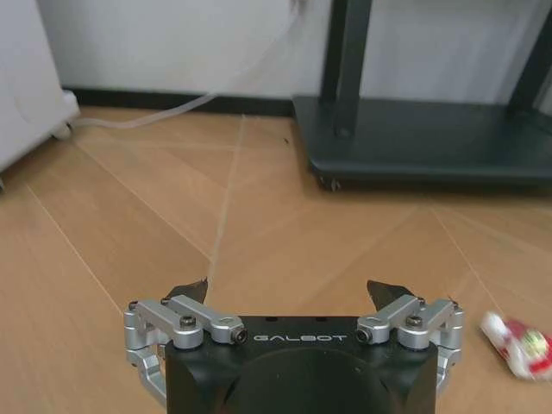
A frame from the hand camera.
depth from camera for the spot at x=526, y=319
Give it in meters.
Estimated at 0.454 meters.
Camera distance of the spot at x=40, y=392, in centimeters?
Around 34.5 centimeters.
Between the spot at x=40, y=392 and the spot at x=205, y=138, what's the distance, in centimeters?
~65.0 centimeters
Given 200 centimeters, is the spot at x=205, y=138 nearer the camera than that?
yes
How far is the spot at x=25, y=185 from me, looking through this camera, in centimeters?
64.8 centimeters.
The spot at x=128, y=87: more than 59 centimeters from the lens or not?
yes
